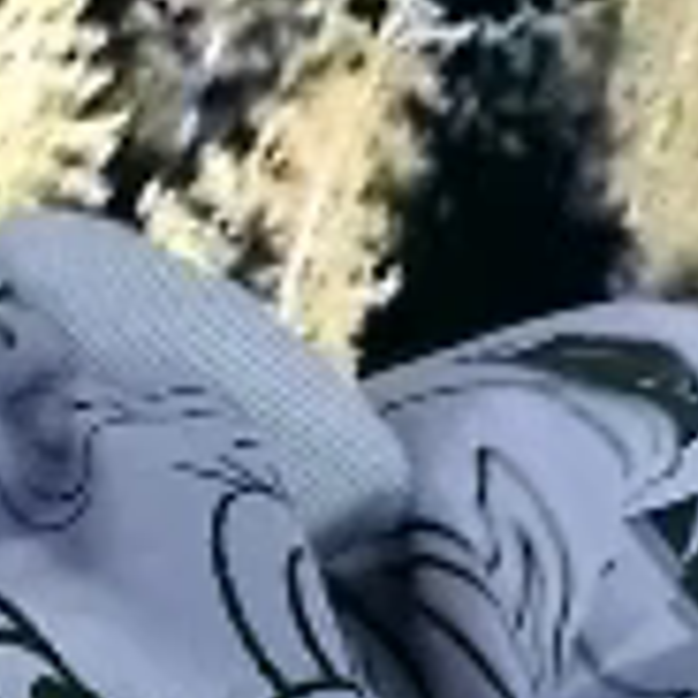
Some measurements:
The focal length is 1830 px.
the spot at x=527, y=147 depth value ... 39.2 centimeters
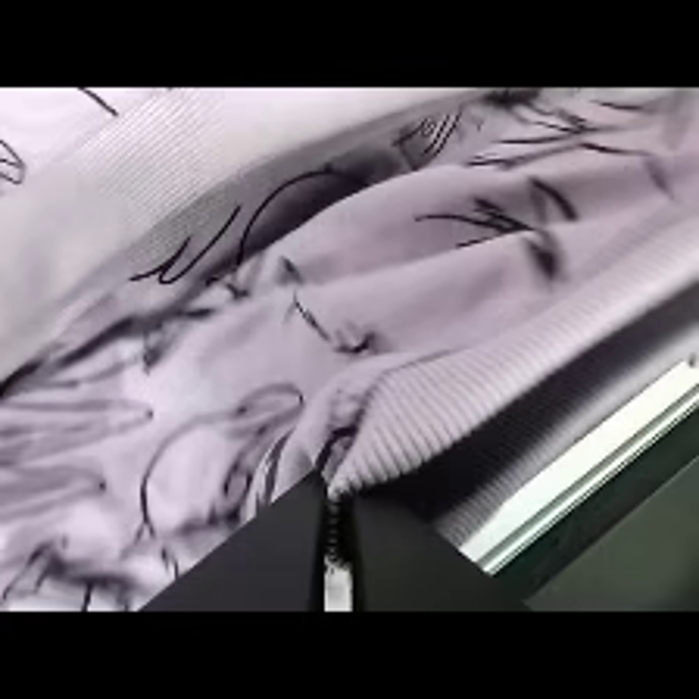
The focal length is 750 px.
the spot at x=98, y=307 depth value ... 34.2 centimeters
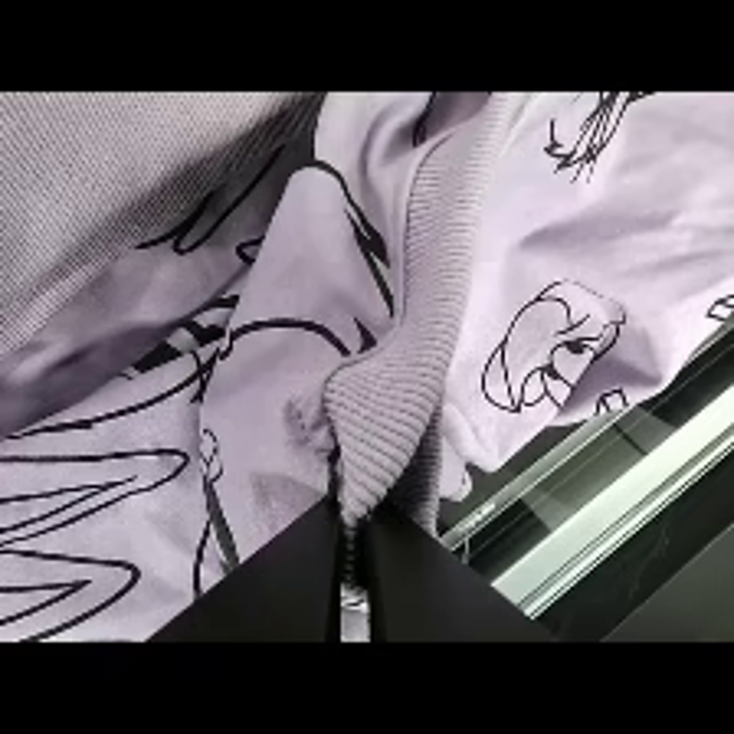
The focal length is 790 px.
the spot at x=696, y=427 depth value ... 44.5 centimeters
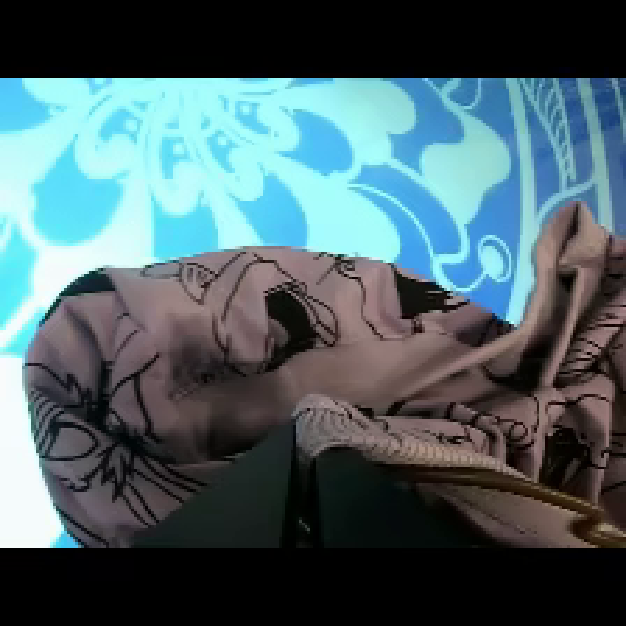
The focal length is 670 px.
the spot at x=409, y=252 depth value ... 46.5 centimeters
